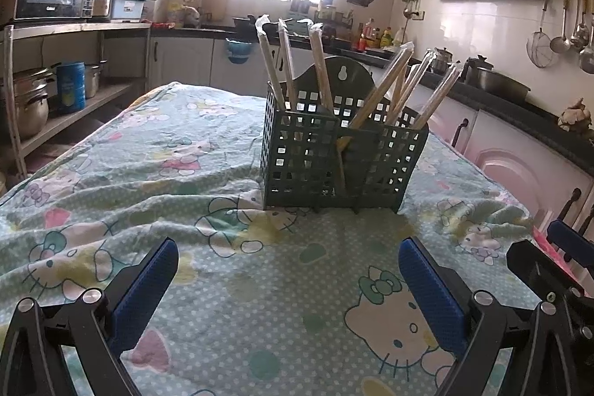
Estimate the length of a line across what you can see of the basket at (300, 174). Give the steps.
Physical size: about 17.5 cm
Opposite edges: (342, 207), (348, 58)
Apparent size = sqrt((348 - 342)^2 + (207 - 58)^2) = 149 px
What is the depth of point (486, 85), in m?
0.84
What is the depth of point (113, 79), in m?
1.40
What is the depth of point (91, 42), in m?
1.25
